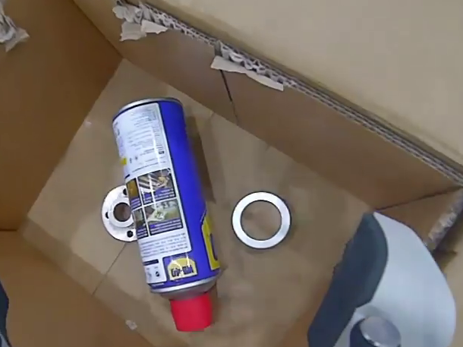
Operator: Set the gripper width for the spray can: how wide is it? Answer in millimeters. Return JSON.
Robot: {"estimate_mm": 58}
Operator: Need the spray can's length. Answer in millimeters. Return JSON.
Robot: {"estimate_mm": 195}
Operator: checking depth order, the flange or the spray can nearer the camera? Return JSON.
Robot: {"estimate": "spray can"}
